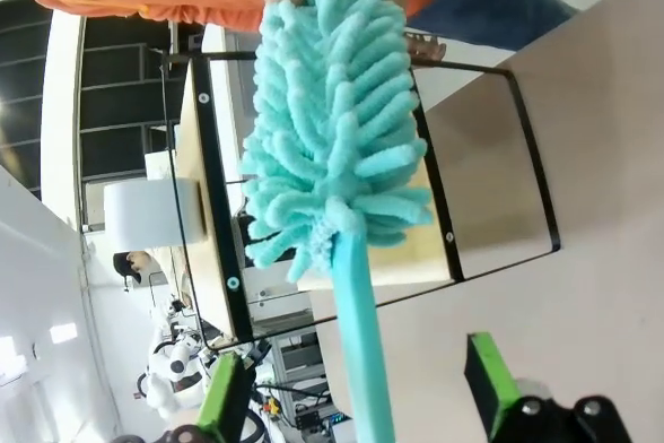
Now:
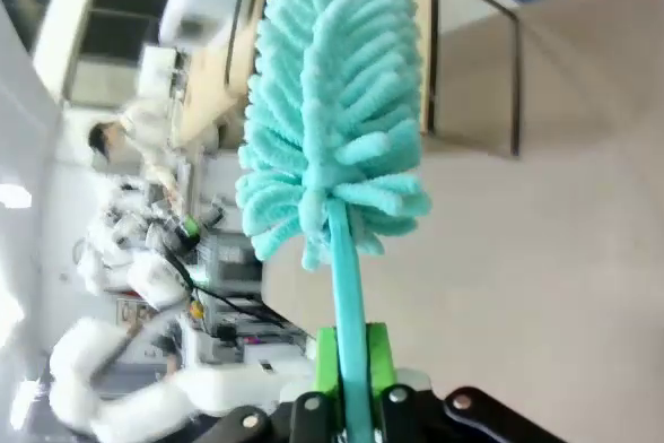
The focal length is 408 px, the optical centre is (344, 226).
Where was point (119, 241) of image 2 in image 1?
[174, 367]
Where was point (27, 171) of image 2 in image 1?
[67, 305]
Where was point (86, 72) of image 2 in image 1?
[94, 195]
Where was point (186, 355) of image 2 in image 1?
out of view
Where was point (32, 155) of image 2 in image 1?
[67, 289]
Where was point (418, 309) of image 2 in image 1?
hidden
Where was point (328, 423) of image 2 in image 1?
on the gripper
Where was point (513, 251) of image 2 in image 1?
[578, 350]
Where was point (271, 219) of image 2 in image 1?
moved
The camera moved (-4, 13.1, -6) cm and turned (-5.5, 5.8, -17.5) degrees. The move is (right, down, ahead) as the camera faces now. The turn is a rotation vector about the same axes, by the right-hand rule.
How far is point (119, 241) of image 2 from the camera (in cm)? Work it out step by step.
Match in image 1: (174, 367)
Lens distortion: too large to triangulate
Estimated depth: about 172.7 cm
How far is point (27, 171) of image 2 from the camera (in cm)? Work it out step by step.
Match in image 1: (67, 305)
Lens distortion: too large to triangulate
Estimated depth: about 381.1 cm
